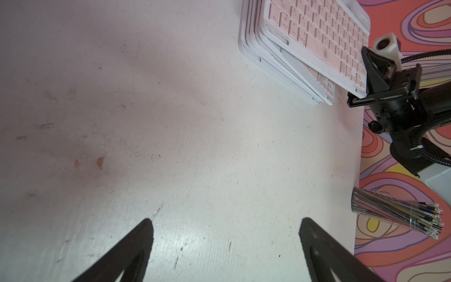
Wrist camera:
The in-plane displacement between the gripper axis and the white keyboard located at (321, 32) amounts to 6 in right and 4 in up.
The remaining forward travel before the fingers are even with the white keyboard located at (321, 32) is 8 in.
